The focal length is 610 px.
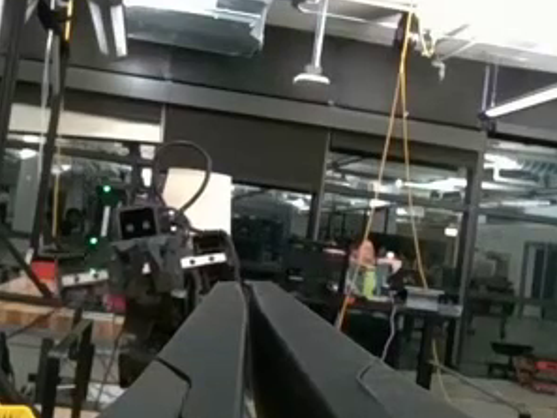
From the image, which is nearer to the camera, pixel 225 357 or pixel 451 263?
pixel 225 357

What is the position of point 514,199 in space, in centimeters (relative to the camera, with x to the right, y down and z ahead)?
(177.7, -7.1, 495.9)

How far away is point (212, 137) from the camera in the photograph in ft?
14.75

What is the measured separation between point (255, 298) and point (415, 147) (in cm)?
485.2

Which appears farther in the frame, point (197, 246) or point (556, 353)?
point (556, 353)

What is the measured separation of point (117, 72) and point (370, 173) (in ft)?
6.63

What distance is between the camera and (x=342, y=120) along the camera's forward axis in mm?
4707

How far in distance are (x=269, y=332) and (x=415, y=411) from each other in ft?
0.09

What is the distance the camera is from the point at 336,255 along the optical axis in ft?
14.23

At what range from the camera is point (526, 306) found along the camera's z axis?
4.92 metres

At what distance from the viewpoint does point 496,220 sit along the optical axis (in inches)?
193.54

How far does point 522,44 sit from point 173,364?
5038 millimetres

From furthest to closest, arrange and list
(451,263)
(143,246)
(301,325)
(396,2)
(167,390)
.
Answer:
(451,263), (396,2), (143,246), (301,325), (167,390)

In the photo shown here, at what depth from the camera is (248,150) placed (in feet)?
14.92

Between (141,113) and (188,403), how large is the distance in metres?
4.51

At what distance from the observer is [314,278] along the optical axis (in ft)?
14.08

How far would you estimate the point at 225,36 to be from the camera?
4.21 meters

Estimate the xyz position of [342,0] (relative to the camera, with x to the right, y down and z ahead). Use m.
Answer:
(0.412, -1.405, 4.239)

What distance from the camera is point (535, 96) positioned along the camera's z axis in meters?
4.89

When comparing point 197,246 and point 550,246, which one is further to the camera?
point 550,246

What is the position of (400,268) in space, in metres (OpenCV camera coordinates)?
(0.885, 0.448, 4.744)

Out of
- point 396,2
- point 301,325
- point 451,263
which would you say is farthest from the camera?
point 451,263

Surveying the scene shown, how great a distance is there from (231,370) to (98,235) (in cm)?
57.0
